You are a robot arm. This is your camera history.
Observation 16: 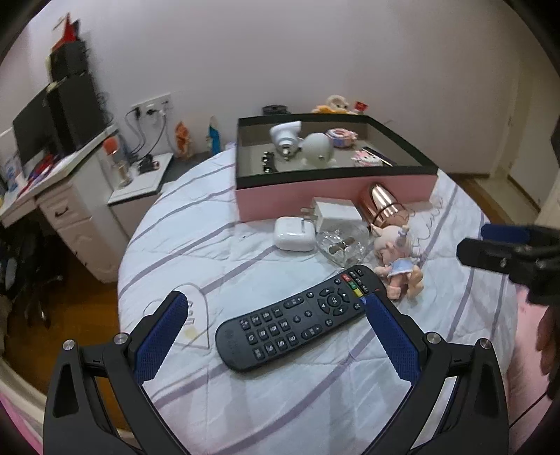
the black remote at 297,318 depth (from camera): 15 cm.
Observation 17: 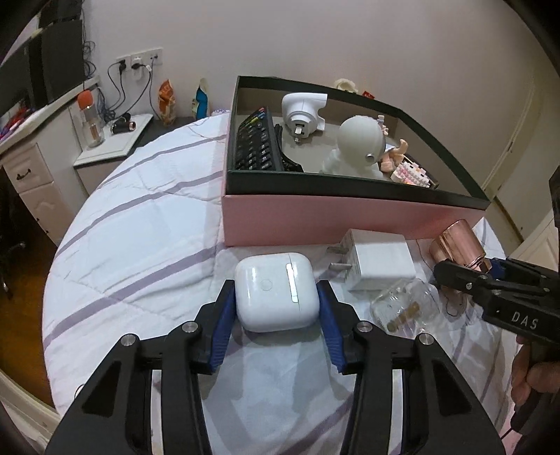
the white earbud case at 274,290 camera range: 10 cm.
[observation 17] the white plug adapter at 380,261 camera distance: 12 cm.
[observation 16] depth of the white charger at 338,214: 22 cm.
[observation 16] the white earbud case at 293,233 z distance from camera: 21 cm.
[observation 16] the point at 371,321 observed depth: 10 cm.
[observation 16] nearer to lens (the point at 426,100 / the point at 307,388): The point at 307,388.
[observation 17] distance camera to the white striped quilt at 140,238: 13 cm.
